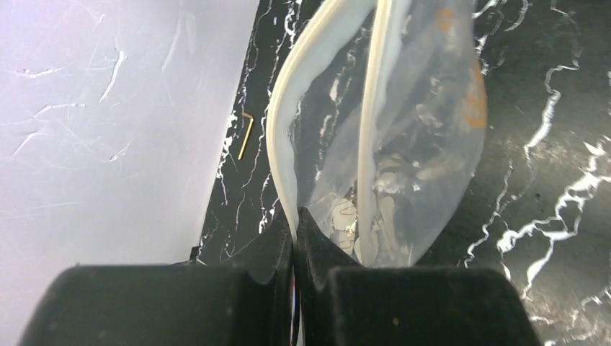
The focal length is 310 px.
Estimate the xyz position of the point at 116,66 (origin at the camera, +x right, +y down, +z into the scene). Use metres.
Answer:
(-0.200, -0.119, 0.336)

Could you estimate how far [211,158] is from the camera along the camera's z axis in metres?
0.457

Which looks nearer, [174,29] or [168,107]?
[174,29]

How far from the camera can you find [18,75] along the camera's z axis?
0.275 meters

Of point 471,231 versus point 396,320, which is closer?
point 396,320

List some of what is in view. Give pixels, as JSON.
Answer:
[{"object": "clear white-dotted plastic bag", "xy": [425, 144]}]

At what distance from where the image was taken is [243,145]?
0.422 metres

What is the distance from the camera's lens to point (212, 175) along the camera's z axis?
455 mm

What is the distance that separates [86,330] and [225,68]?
1.473 ft

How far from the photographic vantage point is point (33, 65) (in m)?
0.280

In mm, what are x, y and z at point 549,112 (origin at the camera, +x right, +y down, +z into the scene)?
(204, -52, 251)

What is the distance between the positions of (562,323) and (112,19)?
0.496 m

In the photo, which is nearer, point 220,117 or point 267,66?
point 267,66

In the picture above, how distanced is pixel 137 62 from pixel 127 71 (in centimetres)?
1.6

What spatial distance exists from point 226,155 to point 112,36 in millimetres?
190

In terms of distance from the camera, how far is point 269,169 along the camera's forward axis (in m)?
0.401

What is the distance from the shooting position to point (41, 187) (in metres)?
0.315

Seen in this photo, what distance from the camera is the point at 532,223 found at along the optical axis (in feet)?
0.840
